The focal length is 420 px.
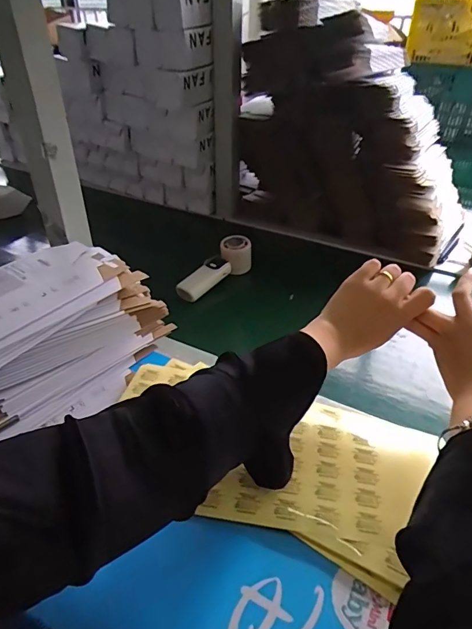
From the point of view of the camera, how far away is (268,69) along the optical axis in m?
0.82

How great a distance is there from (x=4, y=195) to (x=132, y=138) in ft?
1.03

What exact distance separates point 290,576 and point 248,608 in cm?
4.3

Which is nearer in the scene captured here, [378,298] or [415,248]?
[378,298]

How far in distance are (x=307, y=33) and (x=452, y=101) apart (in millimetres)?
1954

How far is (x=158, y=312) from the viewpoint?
0.53 metres

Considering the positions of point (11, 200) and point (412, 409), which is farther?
point (11, 200)

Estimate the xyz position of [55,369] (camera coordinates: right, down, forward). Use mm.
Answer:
(-206, 63, 485)

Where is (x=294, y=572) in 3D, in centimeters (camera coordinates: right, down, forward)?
(5.1, 22.3, 37.1)

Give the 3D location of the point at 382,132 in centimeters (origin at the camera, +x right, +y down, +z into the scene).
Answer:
(27.8, -34.6, 79.1)

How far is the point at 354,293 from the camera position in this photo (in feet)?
1.49

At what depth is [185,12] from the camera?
0.74 m

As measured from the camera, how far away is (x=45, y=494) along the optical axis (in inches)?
8.51

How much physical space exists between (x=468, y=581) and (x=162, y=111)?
0.89 m

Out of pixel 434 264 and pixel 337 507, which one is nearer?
pixel 337 507

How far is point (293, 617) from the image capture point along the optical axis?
34.8 cm

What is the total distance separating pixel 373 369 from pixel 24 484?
0.48 metres

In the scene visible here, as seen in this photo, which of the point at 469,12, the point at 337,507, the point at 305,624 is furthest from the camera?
the point at 469,12

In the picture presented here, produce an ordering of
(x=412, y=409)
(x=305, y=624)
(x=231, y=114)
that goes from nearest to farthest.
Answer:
1. (x=305, y=624)
2. (x=412, y=409)
3. (x=231, y=114)

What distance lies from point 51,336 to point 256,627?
333 millimetres

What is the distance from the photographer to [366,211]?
0.83m

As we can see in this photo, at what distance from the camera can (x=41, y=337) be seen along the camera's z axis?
0.45m

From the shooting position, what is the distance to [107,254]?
0.57m
